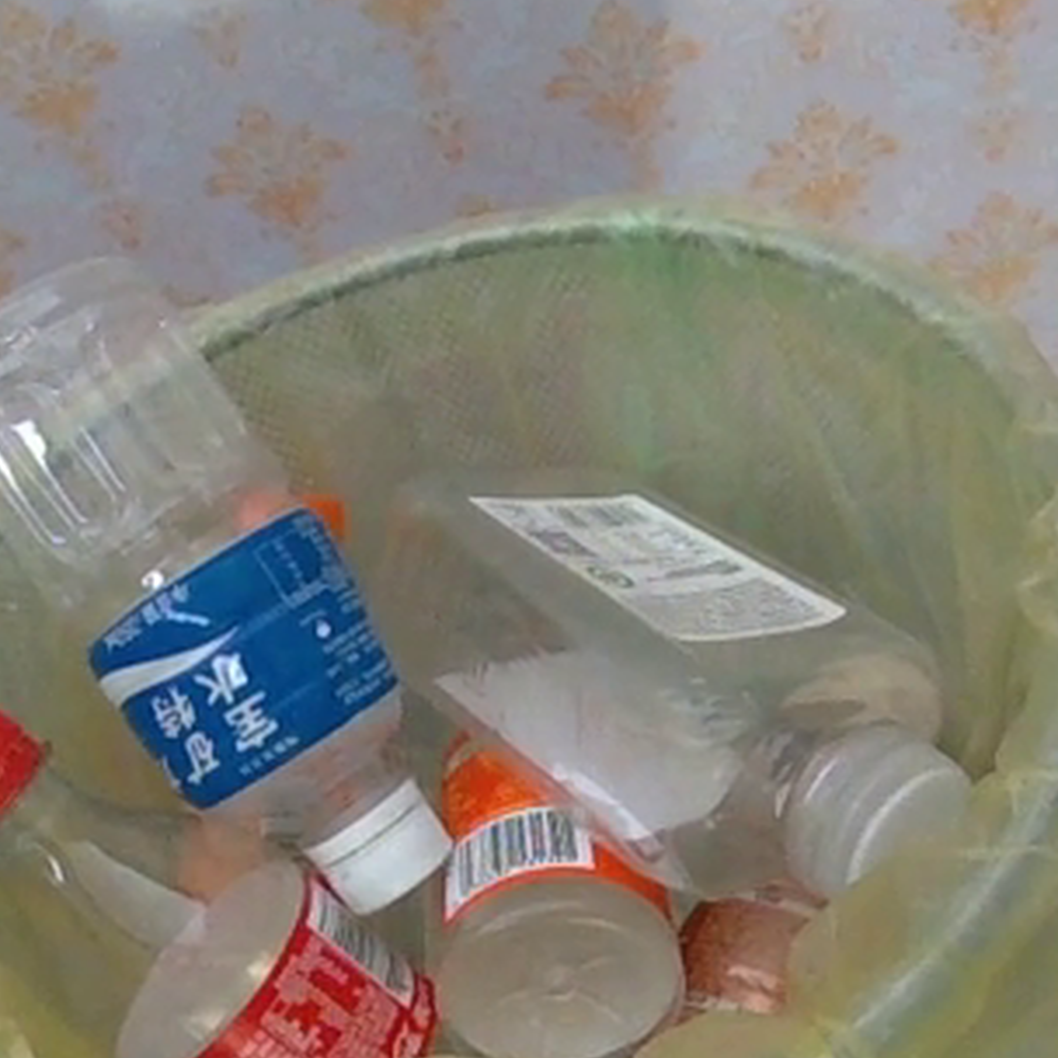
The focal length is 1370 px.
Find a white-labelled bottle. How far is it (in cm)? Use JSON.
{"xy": [732, 718], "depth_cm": 28.7}
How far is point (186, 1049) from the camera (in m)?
0.288
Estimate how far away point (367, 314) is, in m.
0.374
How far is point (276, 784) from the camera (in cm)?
30.1
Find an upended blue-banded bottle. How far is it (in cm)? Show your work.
Pixel: (214, 607)
Edges: (7, 301), (405, 893)
Apparent size = √((405 - 7)² + (893 - 301)²) = 713 px
True size ≈ 15.8 cm
Depth = focal length · true size / apparent size = 1370 · 15.8 / 713 = 30.4 cm
